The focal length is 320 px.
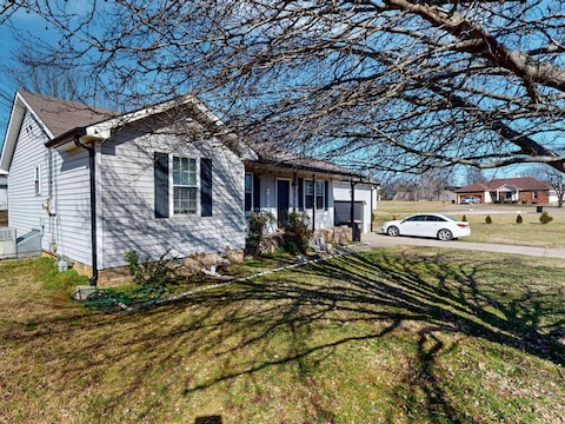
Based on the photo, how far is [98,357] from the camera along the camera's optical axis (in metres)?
3.78

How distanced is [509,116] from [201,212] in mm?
6905

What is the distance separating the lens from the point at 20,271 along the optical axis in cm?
785

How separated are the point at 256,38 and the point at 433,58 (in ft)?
5.10

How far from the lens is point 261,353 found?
13.2ft

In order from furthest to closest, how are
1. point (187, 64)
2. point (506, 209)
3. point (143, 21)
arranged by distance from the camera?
point (506, 209)
point (187, 64)
point (143, 21)

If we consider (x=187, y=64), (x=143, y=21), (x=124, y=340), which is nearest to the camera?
(x=143, y=21)

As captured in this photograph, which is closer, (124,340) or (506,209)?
(124,340)

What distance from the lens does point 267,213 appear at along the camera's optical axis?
11.5 meters

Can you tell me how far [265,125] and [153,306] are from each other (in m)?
4.15

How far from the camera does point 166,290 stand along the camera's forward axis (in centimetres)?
668

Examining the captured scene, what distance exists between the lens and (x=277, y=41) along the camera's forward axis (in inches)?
109

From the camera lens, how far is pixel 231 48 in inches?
110

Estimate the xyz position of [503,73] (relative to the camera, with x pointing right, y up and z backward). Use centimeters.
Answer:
(188, 119, -302)

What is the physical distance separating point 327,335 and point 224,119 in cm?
325

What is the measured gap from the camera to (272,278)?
7941 millimetres

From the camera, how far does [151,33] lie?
2.70 m

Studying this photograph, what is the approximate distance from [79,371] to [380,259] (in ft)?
31.7

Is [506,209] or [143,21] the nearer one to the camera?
[143,21]

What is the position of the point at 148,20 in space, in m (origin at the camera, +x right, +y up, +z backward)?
(-1.08, 1.54, -2.49)

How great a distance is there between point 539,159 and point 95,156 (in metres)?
6.99

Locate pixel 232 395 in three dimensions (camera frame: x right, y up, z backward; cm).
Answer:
(-51, -183, -319)

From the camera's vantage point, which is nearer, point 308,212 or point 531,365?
point 531,365
